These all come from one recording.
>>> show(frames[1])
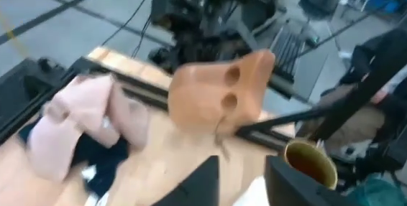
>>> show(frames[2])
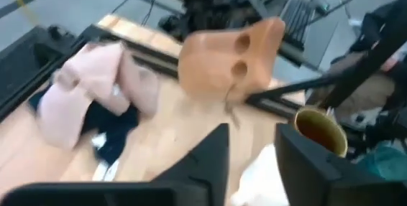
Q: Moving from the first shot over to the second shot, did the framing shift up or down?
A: down
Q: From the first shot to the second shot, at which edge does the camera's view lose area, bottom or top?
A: top
